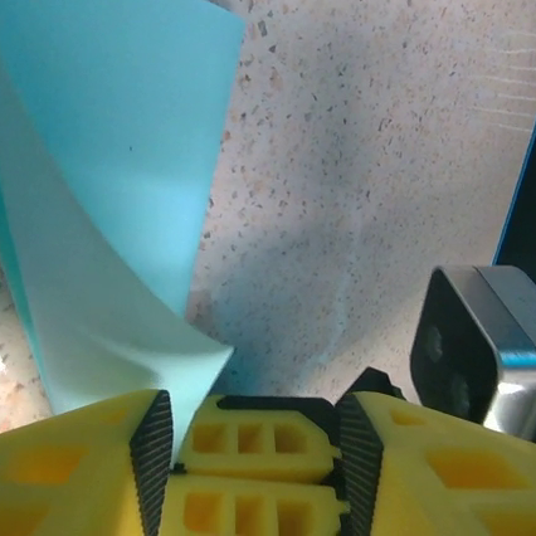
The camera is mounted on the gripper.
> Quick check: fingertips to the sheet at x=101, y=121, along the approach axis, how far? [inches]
1.5 in
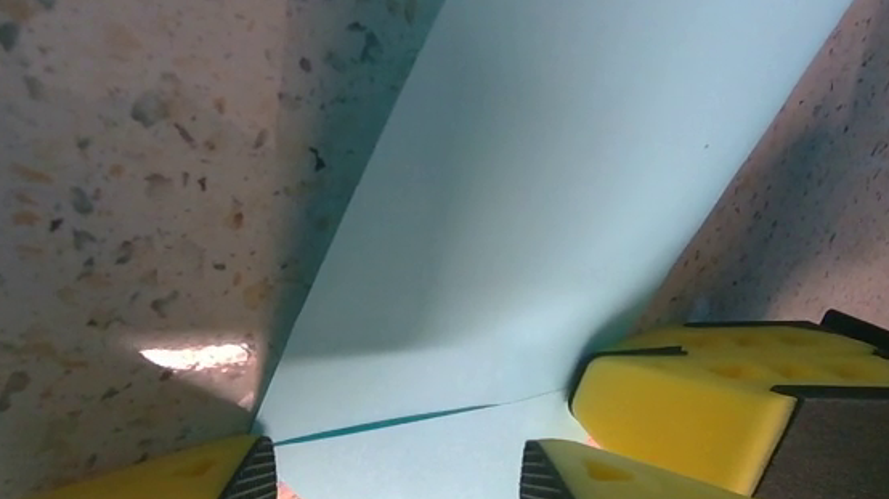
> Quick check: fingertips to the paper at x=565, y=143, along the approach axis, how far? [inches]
1.4 in
